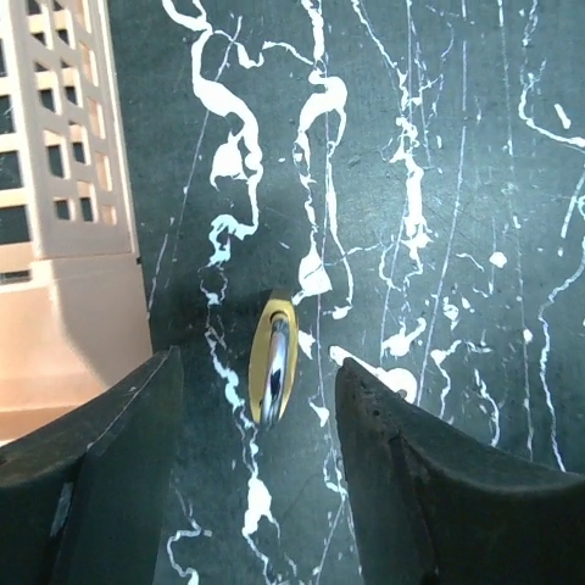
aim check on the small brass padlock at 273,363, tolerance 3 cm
Yes
